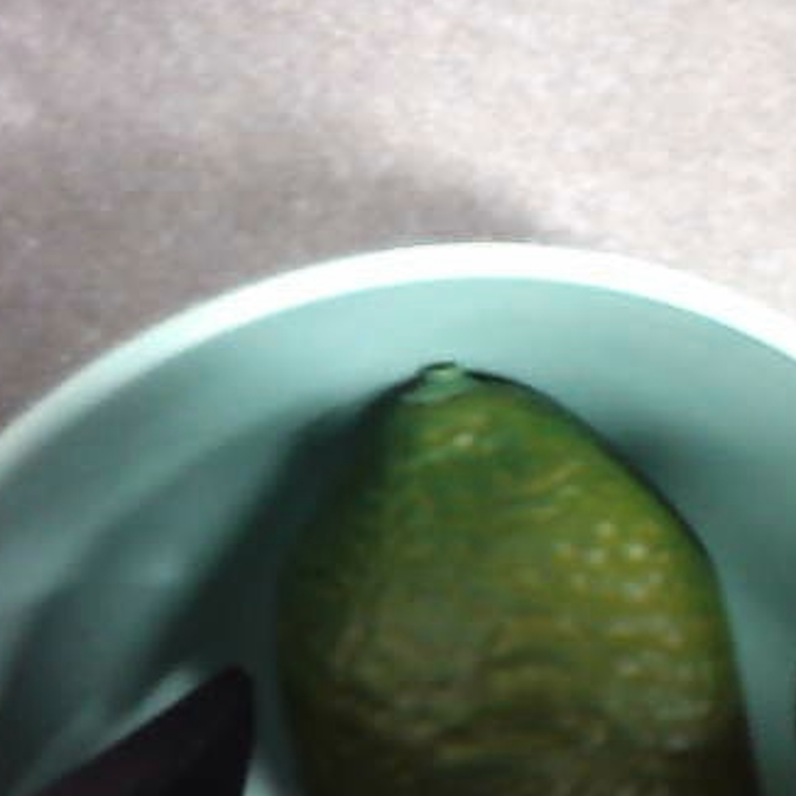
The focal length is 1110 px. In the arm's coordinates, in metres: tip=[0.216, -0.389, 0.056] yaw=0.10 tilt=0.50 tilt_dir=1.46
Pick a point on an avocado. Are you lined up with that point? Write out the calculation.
Avocado: pixel (520, 684)
Where the gripper would land: (539, 694)
Gap right in the image ≈ -0.004 m
Gap up in the image ≈ 0.002 m
Image right, in the arm's axes = (cos(yaw), sin(yaw)) = (cos(0.10), sin(0.10)) = (0.995, 0.100)
Image up, in the arm's axes = (-sin(yaw), cos(yaw)) = (-0.100, 0.995)
Move = gap right * image right + gap up * image up = -0.004 * (0.995, 0.100) + 0.002 * (-0.100, 0.995) = (-0.004, 0.002) m
Target = tip + move = (0.216, -0.389) + (-0.004, 0.002) = (0.212, -0.387) m
Length of the move = sqrt((-0.004)^2 + 0.002^2) = 0.004 m
Lined up (within 0.02 m)? 0.004 < 0.02, so yes
